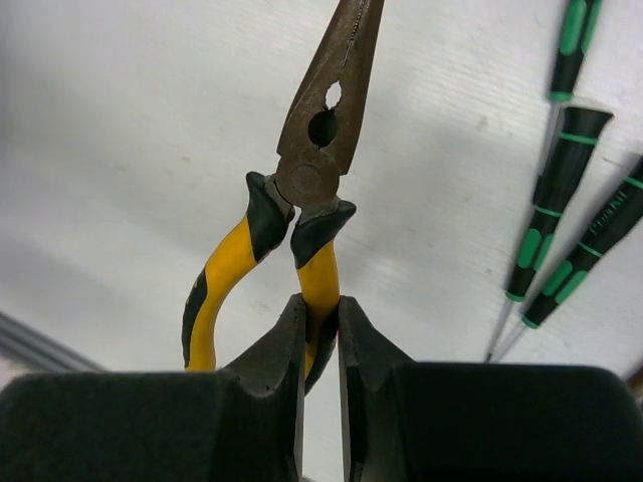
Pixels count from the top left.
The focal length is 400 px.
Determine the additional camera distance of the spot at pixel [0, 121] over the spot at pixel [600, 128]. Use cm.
By about 9.8 cm.
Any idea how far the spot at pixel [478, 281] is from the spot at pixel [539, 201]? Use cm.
approx 5.3 cm
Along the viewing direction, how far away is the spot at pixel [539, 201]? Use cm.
About 18.9 cm from the camera.
